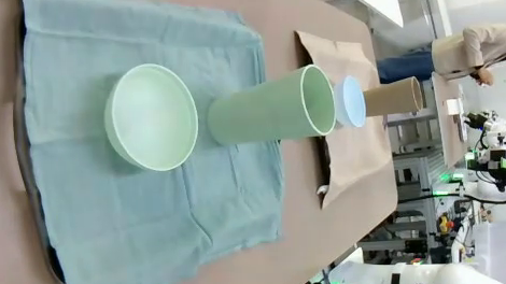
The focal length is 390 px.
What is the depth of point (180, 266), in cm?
44.4
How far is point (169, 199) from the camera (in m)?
0.456
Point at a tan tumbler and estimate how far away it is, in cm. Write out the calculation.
Location: (396, 97)
Edges: (391, 83), (395, 112)
Size in pixels = sqrt((395 - 391)^2 + (112 - 83)^2) = 29 px
Real size: about 7.2 cm
Depth = focal length * real size / size in pixels = 390 * 7.2 / 29 = 96.8 cm
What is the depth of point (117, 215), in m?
0.390
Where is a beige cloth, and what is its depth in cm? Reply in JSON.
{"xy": [357, 150], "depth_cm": 95.8}
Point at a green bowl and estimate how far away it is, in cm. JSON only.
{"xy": [152, 124], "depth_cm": 42.8}
